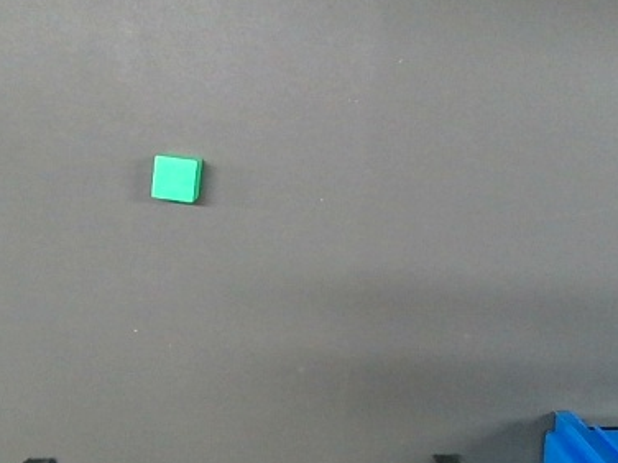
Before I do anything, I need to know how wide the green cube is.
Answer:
39 mm
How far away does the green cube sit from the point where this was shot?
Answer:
536 mm
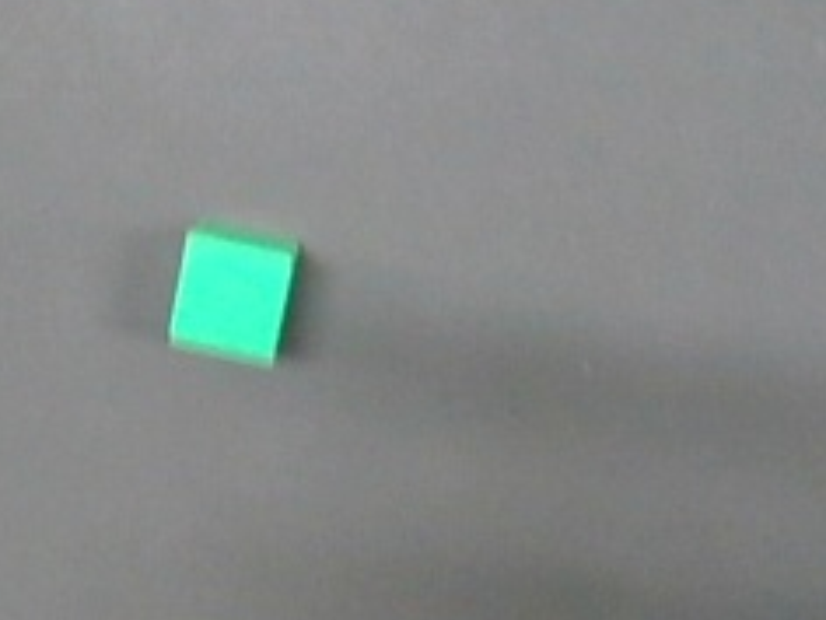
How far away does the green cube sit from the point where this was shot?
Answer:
445 mm
